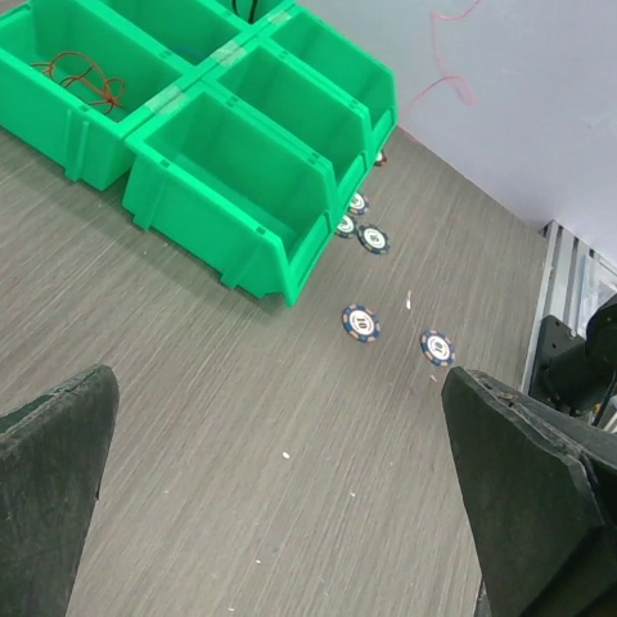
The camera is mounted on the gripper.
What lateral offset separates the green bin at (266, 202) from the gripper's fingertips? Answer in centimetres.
Left by 2.8 centimetres

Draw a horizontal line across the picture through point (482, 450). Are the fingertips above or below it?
Above

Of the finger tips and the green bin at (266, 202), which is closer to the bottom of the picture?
The finger tips

